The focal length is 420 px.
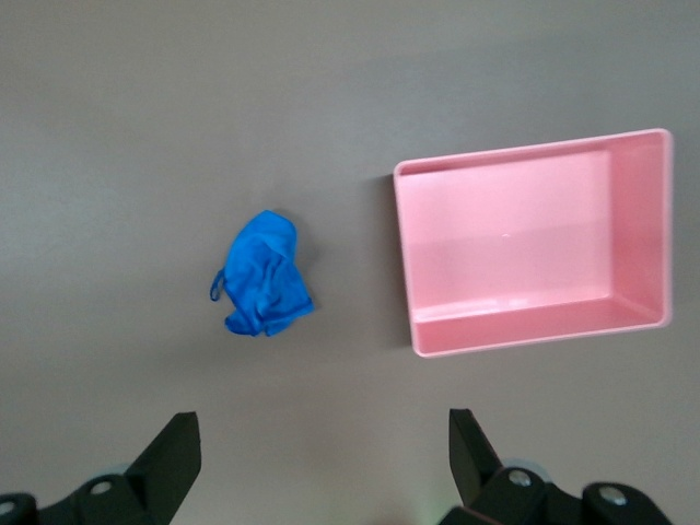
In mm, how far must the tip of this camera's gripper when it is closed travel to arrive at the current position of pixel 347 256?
447

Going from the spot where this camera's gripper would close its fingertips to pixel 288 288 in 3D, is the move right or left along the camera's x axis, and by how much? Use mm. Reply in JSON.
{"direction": "left", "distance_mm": 79}

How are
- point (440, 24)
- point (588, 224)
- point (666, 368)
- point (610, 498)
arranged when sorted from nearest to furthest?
point (610, 498)
point (440, 24)
point (588, 224)
point (666, 368)

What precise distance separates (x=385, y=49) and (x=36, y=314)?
623 mm

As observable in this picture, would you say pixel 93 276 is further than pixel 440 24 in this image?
Yes

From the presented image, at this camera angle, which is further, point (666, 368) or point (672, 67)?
point (666, 368)

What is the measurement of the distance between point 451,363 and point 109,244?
1.721ft

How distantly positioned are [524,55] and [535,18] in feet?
0.156

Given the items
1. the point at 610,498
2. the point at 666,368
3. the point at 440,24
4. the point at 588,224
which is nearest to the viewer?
the point at 610,498

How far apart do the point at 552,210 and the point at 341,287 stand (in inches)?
12.45

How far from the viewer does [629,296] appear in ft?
1.902

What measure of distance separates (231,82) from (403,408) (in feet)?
1.729

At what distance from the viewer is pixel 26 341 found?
0.622 meters

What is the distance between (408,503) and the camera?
2.203ft

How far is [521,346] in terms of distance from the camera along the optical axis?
24.68 inches

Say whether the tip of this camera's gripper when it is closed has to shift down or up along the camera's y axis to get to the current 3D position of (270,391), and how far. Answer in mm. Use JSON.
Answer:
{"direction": "down", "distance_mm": 132}

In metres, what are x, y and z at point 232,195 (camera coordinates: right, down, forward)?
(-0.168, -0.096, 0.590)

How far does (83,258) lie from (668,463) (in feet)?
3.097

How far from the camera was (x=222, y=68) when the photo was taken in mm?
559

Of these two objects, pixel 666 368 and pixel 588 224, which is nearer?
pixel 588 224

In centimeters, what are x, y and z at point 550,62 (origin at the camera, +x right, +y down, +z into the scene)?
(26.4, -26.9, 56.0)

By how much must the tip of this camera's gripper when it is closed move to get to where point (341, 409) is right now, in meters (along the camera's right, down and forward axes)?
(-0.006, 0.162, 0.480)

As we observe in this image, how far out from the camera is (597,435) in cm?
65.4

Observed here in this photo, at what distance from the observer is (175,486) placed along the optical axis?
13.0 centimetres

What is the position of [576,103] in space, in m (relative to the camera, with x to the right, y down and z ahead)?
(0.304, -0.218, 0.569)

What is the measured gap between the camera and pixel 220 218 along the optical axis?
59.6cm

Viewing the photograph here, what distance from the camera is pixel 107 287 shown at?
2.000ft
